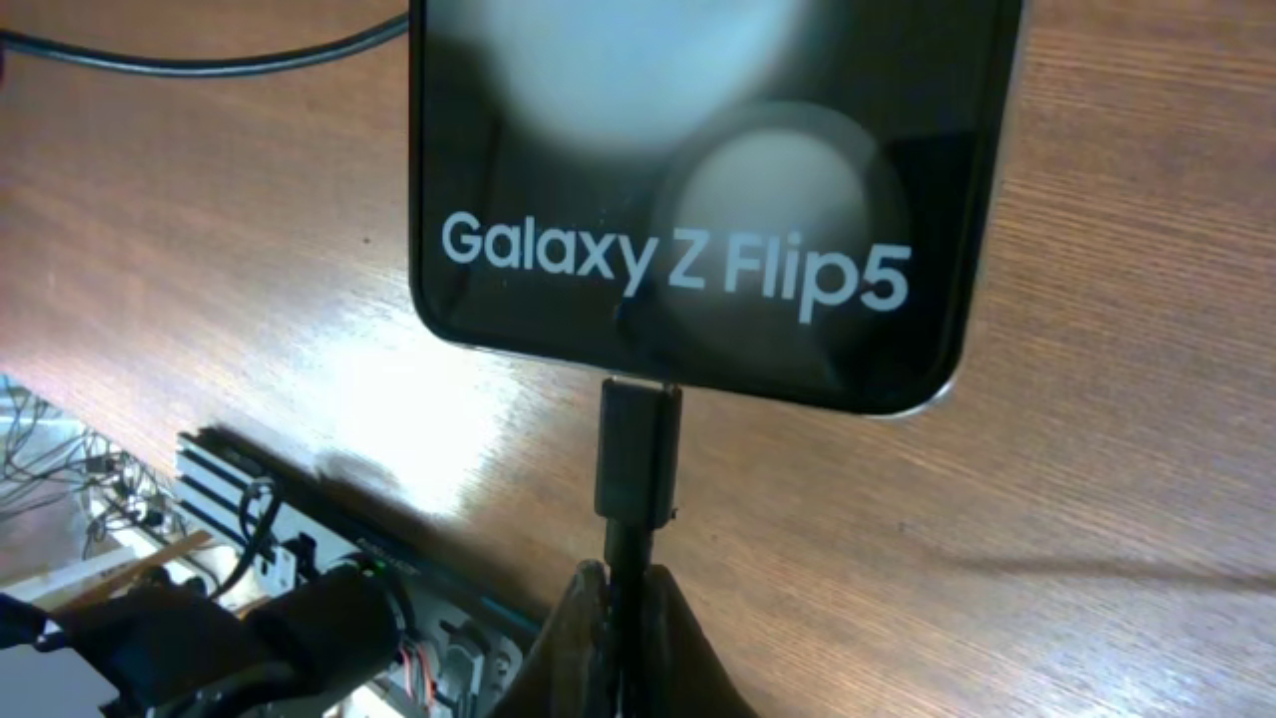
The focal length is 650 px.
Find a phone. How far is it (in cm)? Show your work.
Location: (706, 162)
Opposite edges: (411, 207), (989, 207)
Size in pixels = 989 - 411 = 578 px
True size: about 6.8 cm
Depth = focal length * true size / size in pixels = 650 * 6.8 / 578 = 7.6 cm
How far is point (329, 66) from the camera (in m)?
0.358
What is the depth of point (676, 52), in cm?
7.0
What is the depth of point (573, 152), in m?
0.077
